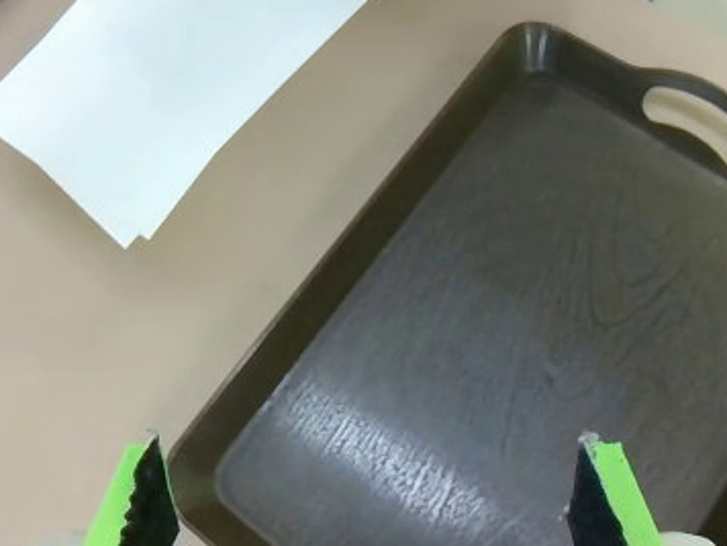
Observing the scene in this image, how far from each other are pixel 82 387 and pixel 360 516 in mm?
198

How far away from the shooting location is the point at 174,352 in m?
0.454

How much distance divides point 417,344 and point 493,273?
0.207 ft

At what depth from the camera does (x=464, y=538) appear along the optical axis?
15.41 inches

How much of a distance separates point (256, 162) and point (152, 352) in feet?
0.475

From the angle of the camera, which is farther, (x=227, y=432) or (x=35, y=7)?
(x=35, y=7)

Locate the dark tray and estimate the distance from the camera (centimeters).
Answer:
[395, 446], 41.4 centimeters

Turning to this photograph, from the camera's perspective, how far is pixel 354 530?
0.401 m

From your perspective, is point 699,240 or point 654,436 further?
point 699,240

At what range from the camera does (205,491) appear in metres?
0.416

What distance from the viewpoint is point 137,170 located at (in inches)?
19.79

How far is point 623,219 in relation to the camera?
0.441 meters

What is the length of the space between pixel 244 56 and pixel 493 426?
31.6 cm

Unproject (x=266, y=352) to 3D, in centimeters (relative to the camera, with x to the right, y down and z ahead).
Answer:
(-5.6, 4.7, 42.5)

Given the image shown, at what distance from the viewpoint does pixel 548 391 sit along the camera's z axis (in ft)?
1.353

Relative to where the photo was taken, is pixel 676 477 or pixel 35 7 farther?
pixel 35 7

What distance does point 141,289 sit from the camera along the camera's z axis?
47.2 centimetres

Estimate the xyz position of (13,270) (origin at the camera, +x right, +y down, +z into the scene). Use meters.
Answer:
(-0.252, 0.000, 0.490)
